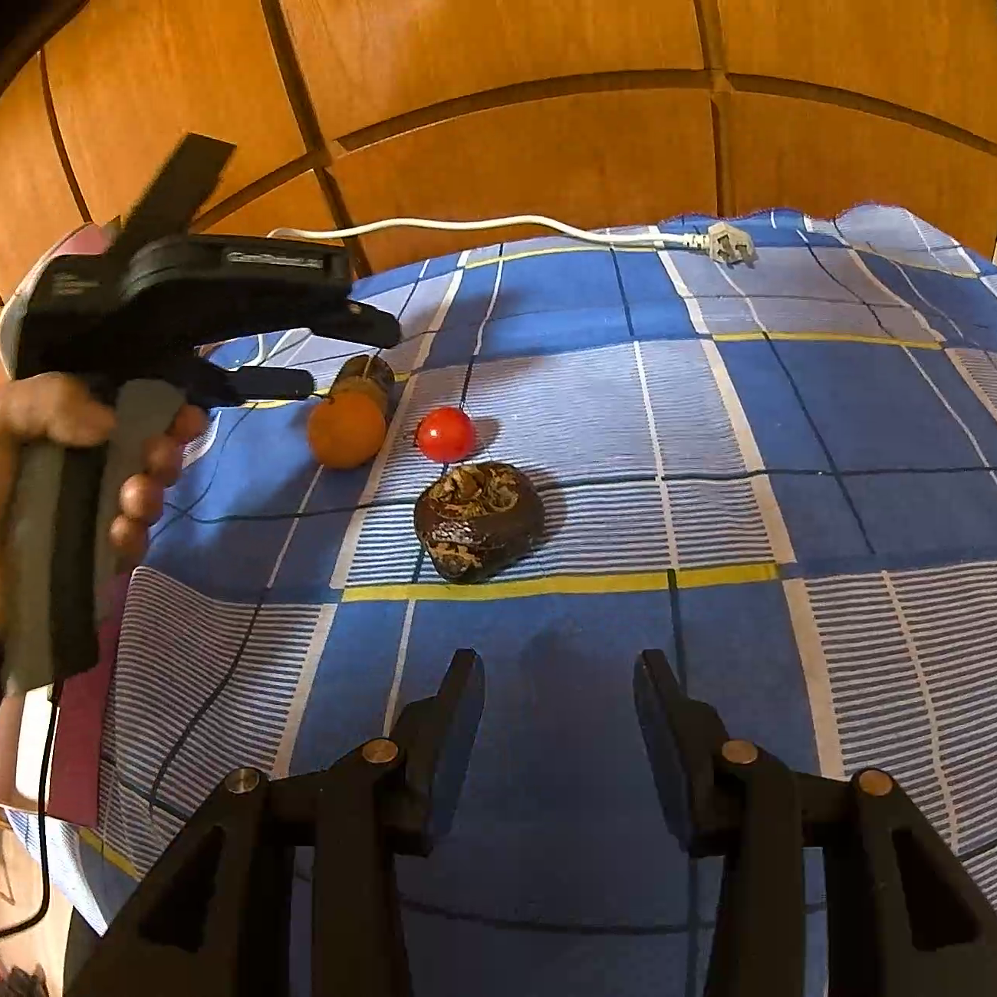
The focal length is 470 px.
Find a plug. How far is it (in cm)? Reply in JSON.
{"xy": [732, 244], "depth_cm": 29.3}
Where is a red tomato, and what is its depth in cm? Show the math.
Pixel: (446, 430)
Edges: (426, 456), (466, 416)
Size in pixels = √((466 - 426)² + (456 - 416)²) = 57 px
True size ≈ 2.5 cm
Depth = focal length · true size / size in pixels = 470 · 2.5 / 57 = 20.6 cm
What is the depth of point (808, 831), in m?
0.062
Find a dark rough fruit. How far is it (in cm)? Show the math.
Pixel: (481, 514)
Edges: (425, 549), (532, 486)
Size in pixels = √((532 - 425)² + (549 - 486)²) = 124 px
True size ≈ 4.4 cm
Depth = focal length · true size / size in pixels = 470 · 4.4 / 124 = 16.7 cm
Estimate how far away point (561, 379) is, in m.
0.236
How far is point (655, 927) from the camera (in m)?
0.087
